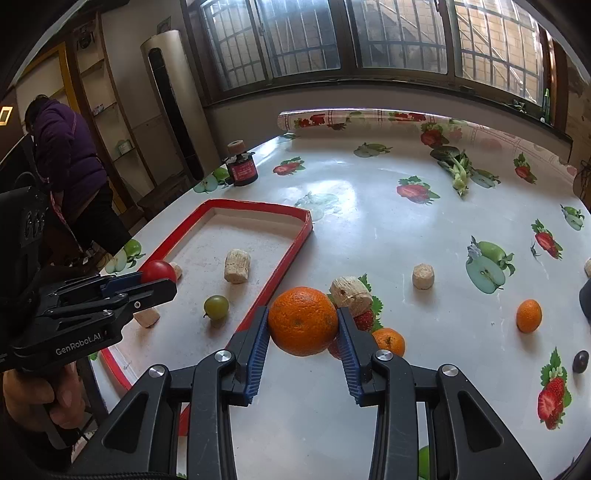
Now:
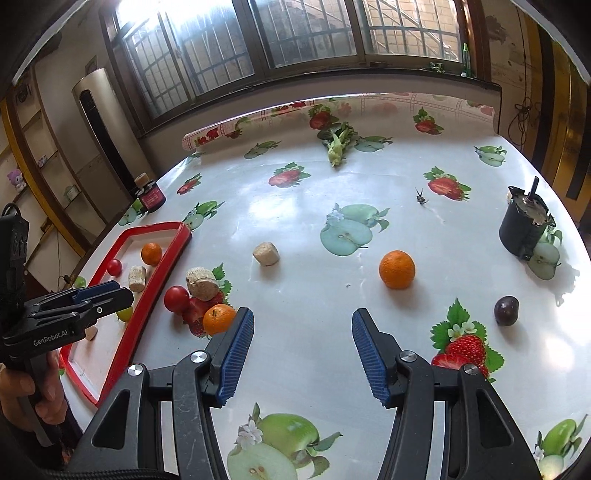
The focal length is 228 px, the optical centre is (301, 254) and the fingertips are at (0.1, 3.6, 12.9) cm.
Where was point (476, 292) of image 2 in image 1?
[565, 343]
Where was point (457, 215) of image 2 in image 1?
[556, 272]
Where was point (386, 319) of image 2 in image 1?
[517, 358]
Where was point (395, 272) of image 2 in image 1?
[534, 319]
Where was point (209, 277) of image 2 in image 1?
[369, 292]
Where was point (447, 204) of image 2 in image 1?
[549, 260]
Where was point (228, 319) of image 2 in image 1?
[401, 349]
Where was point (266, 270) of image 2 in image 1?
[420, 294]
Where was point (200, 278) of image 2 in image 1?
[361, 293]
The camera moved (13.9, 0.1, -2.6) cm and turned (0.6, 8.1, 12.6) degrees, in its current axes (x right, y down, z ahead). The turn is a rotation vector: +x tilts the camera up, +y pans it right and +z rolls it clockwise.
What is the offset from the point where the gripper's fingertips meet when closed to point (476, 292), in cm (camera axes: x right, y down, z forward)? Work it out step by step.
Same point in image 1: (565, 343)
Lens distortion: too large to triangulate
Estimated depth ≈ 17.3 cm
Right of the camera ≈ 17.2 cm
Down from the camera ≈ 3.7 cm
Offset = (right, down, depth) - fingertips = (17.2, 3.7, 17.3) - (0.1, 3.6, 12.9) = (17.1, 0.1, 4.4) cm
Is that point where the fingertips would close? no
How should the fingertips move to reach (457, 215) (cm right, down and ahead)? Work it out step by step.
Same point in image 1: (556, 272)
Lens distortion: too large to triangulate
Estimated depth ≈ 24.2 cm
Right of the camera ≈ 20.3 cm
Down from the camera ≈ -5.1 cm
Offset = (right, down, depth) - fingertips = (20.3, -5.1, 24.2) - (0.1, 3.6, 12.9) = (20.2, -8.7, 11.3) cm
Is that point where the fingertips would close? no
